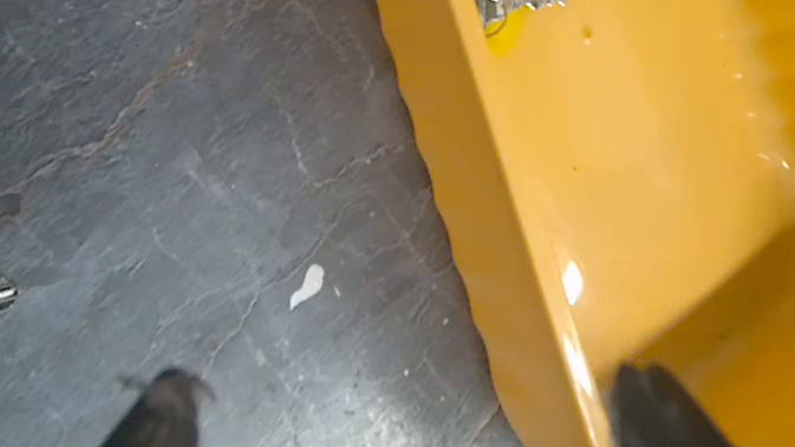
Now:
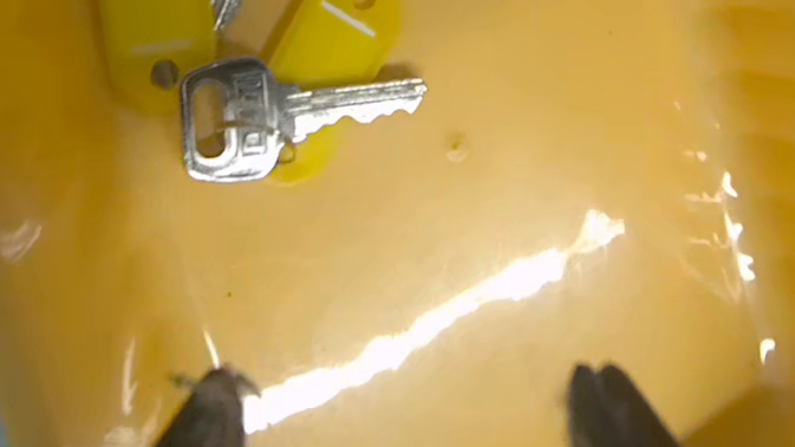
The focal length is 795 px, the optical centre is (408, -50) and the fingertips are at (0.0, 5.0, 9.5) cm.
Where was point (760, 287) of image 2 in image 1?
[779, 148]
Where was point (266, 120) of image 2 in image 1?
out of view
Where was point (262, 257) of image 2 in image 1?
[482, 107]
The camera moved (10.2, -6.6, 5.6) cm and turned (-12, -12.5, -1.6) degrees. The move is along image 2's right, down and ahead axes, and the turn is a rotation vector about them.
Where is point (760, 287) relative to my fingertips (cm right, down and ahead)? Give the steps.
Match in image 1: (779, 148)
Lens distortion: small
Without the rotation = (779, 148) rotated by (12, 12.5, 1.6) degrees = (996, 6)
Disparity in y = 6 - 287 = -281 px
Pixels from centre = 6 - (-50) = 56 px
Depth = (focal length * move down - pixels from centre * move ahead) / disparity = (795 * (-6.6) - 56 * 5.6) / (-281) = (-5247 - 313.6) / (-281) = -5560.6 / (-281) = 19.8 cm
Right of the camera: about 8.8 cm
Down from the camera: about 7.9 cm
Offset = (right, down, depth) - fingertips = (8.8, 7.9, 19.8) - (0.0, 5.0, 9.5) = (8.8, 2.9, 10.3) cm
Between the fingers? no
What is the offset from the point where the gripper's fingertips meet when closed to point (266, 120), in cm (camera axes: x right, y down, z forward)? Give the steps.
Match in image 1: out of view, so can't triangulate
Depth by eye: about 16.7 cm
Right of the camera: about -3.0 cm
Down from the camera: about 3.3 cm
Offset = (right, down, depth) - fingertips = (-3.0, 3.3, 16.7) - (0.0, 5.0, 9.5) = (-3.0, -1.7, 7.2) cm
Between the fingers? no
